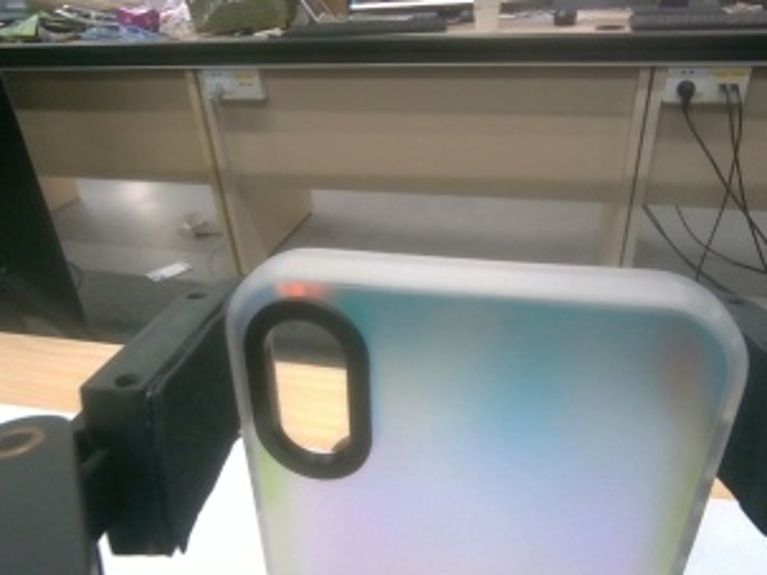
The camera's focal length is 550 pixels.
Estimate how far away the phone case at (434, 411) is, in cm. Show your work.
Actual size ~ 6.5 cm
Edges: (239, 411), (735, 411)
Size in the image = 735 - 239 = 496 px
Distance = focal length * actual size / size in the image = 550 * 6.5 / 496 = 7.2 cm
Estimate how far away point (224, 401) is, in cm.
8.5
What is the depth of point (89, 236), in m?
2.193
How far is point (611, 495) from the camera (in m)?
0.073
